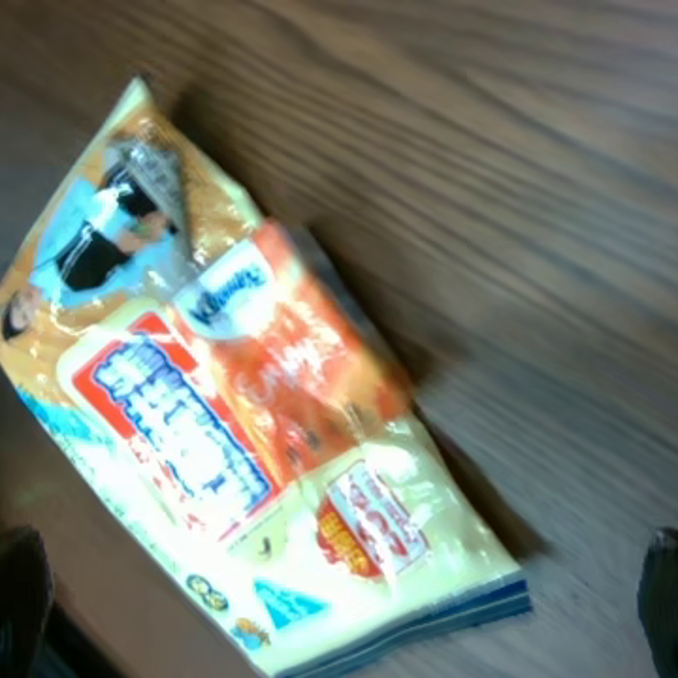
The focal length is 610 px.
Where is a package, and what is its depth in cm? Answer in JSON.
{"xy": [209, 388], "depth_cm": 21.1}
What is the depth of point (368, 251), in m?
0.215
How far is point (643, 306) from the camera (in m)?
0.173
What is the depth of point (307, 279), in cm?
19.4
